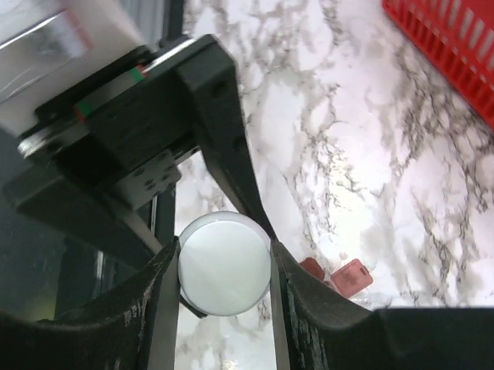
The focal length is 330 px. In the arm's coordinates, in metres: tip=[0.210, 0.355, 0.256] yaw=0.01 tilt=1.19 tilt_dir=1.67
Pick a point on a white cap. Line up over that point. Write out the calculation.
White cap: pixel (224, 259)
Spot straight below the gripper: (227, 249)
Offset right in the picture: about 0.003 m
Offset up in the picture: about -0.006 m
Picture right, in the arm's axes = (cos(yaw), sin(yaw)) = (cos(0.01), sin(0.01)) = (1.000, 0.010)
Picture up, in the arm's axes = (-sin(yaw), cos(yaw)) = (-0.010, 1.000)
Move = offset right * picture right + offset up * picture up = 0.003 * (1.000, 0.010) + (-0.006) * (-0.010, 1.000) = (0.003, -0.006) m
Target = tip + move = (0.210, 0.355) + (0.003, -0.006) = (0.213, 0.349) m
Length of the move = sqrt(0.003^2 + (-0.006)^2) = 0.007 m
Already lined up (within 0.02 m)? 0.007 < 0.02, so yes
